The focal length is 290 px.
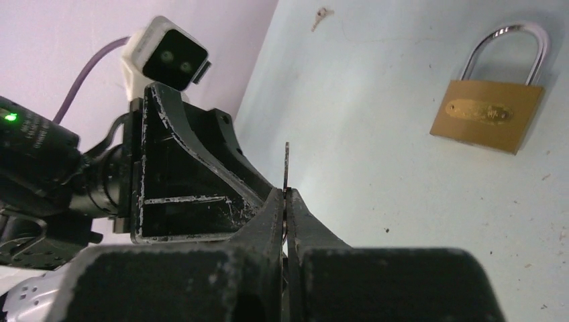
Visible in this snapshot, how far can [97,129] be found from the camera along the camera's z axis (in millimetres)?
563

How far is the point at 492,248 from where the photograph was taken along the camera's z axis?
0.214 metres

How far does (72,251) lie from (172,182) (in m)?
0.149

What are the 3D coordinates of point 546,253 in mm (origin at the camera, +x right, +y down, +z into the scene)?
(173, 61, 191)

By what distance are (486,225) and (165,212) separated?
0.232 m

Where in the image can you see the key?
(286,166)

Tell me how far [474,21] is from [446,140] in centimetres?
11.1

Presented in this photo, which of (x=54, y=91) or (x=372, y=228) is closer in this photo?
(x=372, y=228)

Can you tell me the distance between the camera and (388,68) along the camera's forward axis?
32.5cm

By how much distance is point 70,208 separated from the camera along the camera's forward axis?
0.740ft

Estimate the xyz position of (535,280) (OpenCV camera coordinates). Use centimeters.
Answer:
(16.7, 7.9, 19.2)

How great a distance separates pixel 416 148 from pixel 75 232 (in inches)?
12.36

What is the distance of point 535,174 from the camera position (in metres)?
0.203

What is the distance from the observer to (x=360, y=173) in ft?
1.075

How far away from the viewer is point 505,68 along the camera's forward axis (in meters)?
0.230

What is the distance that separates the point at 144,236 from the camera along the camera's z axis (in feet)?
0.532

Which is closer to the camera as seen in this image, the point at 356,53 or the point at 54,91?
the point at 356,53

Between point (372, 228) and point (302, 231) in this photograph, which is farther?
point (372, 228)
